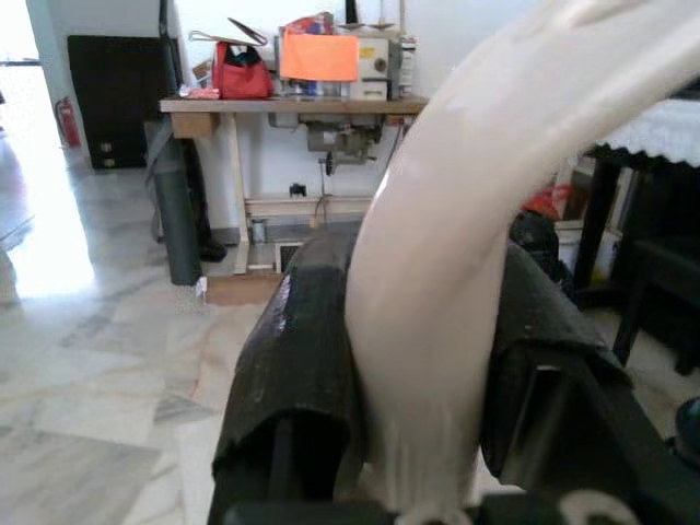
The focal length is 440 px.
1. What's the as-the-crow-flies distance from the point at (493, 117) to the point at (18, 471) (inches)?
49.4
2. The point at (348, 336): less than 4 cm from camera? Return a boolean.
False
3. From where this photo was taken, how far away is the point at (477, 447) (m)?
0.072
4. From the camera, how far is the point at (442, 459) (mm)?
68
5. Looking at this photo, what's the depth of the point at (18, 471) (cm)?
96.0
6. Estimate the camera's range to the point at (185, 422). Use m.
1.087
